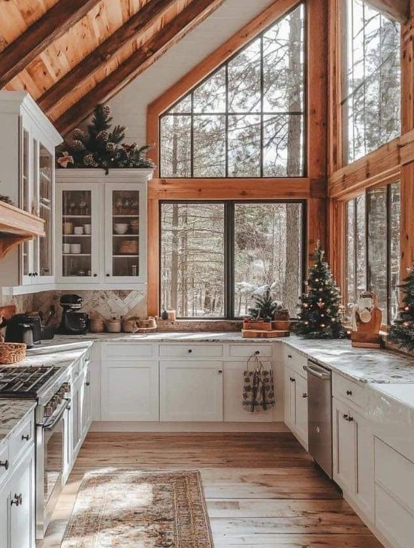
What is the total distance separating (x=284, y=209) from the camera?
614cm

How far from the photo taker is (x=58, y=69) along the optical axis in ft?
15.6

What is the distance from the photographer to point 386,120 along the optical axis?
189 inches

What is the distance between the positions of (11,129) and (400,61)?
291cm

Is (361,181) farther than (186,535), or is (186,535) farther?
(361,181)

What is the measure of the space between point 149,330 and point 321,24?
3.59m

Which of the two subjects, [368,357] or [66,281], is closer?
[368,357]

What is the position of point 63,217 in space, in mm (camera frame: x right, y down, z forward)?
(-1344, -525, 5536)

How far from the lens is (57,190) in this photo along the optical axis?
5511 millimetres

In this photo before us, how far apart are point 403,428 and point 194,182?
4.02 m

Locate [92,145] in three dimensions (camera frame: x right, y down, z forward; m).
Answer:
(-1.10, -1.23, 5.68)

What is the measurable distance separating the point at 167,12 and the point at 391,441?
165 inches

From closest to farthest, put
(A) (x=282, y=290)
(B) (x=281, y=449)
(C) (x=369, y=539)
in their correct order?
(C) (x=369, y=539)
(B) (x=281, y=449)
(A) (x=282, y=290)

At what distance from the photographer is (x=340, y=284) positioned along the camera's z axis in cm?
586

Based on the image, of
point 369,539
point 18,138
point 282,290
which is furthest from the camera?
point 282,290

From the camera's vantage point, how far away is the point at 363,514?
3.14m

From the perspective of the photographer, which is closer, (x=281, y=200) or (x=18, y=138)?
(x=18, y=138)

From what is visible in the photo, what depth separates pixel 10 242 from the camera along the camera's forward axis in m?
3.48

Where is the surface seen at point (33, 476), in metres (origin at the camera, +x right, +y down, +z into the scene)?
(-0.79, 0.93, 2.68)

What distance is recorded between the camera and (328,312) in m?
5.28

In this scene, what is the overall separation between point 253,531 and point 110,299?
10.7 ft

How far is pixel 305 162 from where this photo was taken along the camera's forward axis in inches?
242

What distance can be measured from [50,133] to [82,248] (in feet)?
3.78
